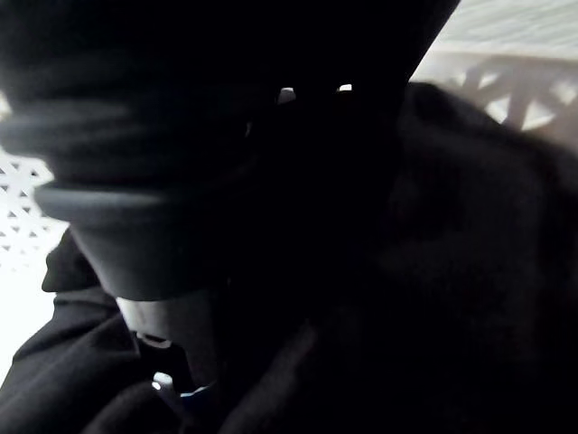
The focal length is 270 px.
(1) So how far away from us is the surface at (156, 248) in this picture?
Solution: 0.056 meters.
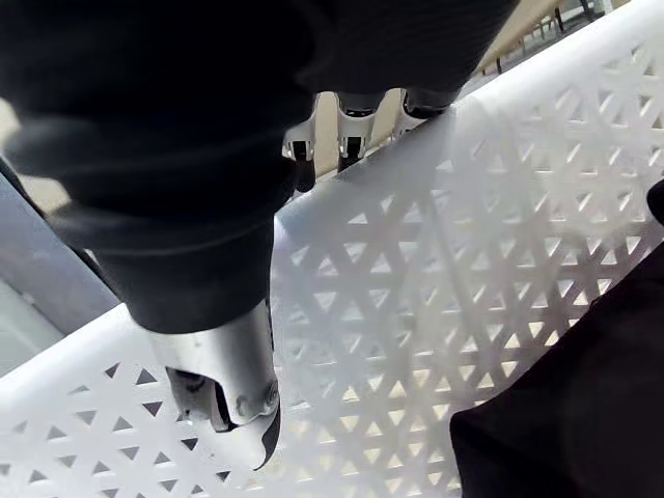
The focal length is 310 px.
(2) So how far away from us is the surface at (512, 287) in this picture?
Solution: 0.138 meters.
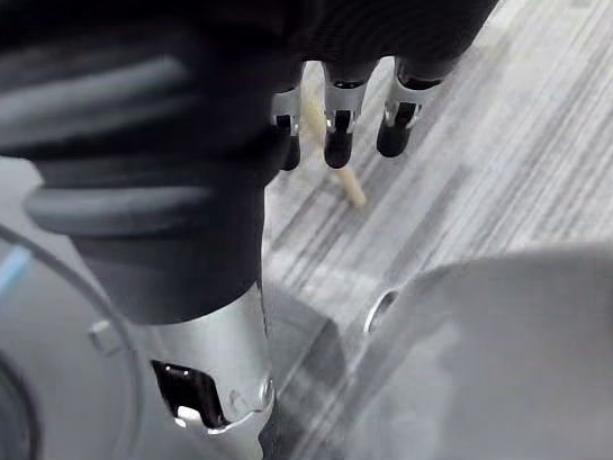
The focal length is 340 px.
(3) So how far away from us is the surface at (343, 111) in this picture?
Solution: 0.147 meters.
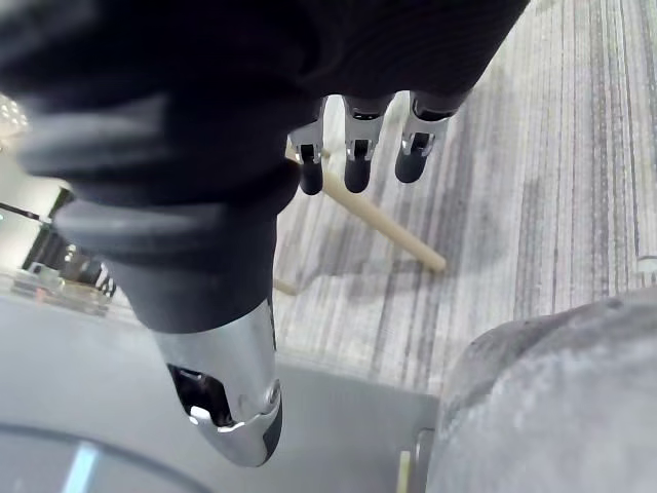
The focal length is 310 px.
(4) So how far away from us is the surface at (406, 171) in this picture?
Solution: 0.161 meters.
